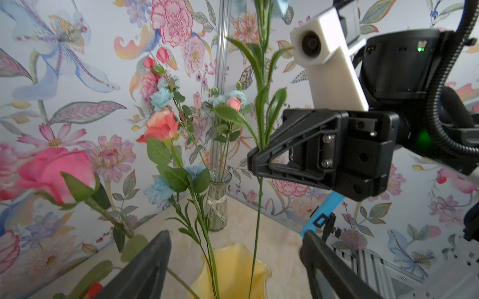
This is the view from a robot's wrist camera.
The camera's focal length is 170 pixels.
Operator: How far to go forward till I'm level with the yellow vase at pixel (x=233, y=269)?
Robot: 13.8 cm
